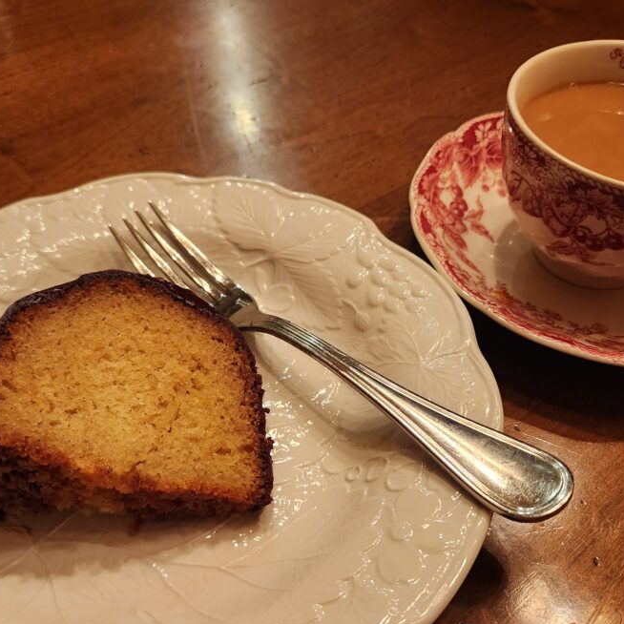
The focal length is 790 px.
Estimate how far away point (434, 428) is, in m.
0.237
